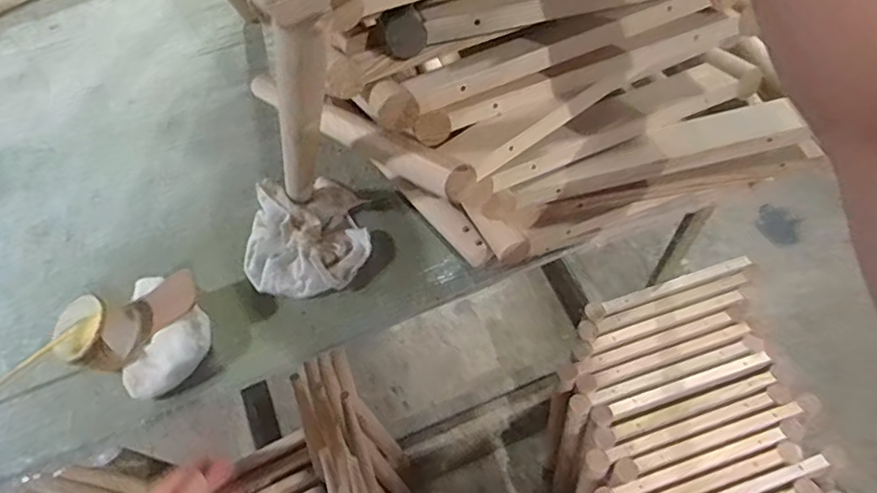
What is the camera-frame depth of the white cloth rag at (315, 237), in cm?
73.0
